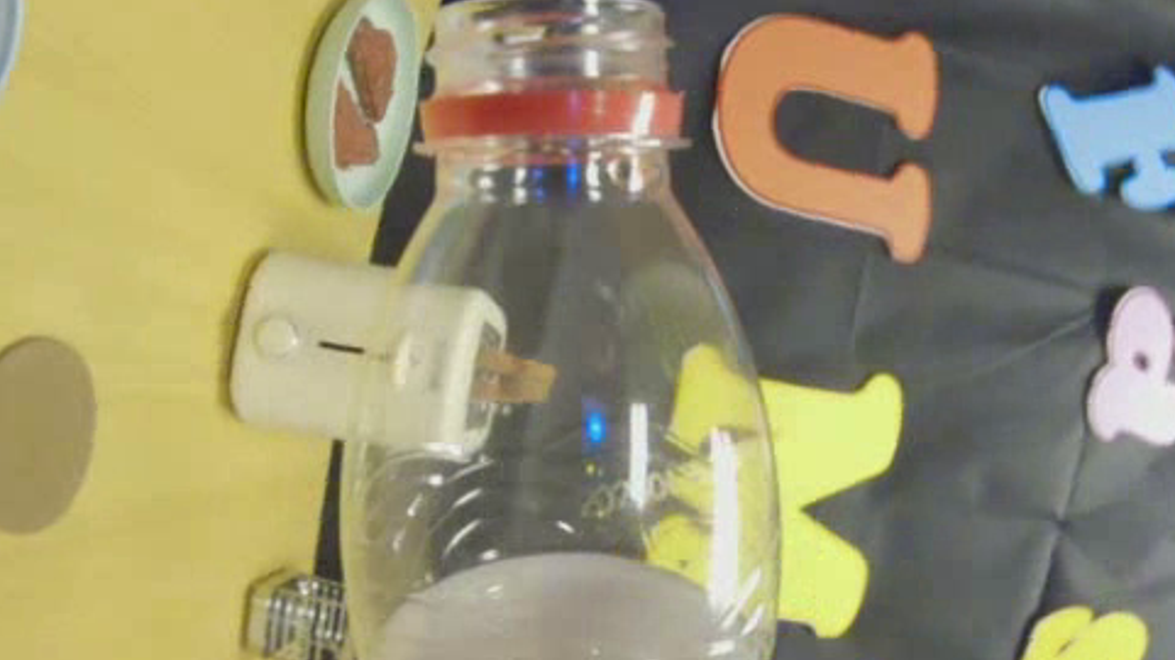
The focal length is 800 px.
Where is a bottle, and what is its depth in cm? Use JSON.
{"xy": [558, 524], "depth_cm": 8.9}
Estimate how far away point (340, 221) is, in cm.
65.0
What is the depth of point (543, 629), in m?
0.091
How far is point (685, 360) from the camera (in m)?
0.092
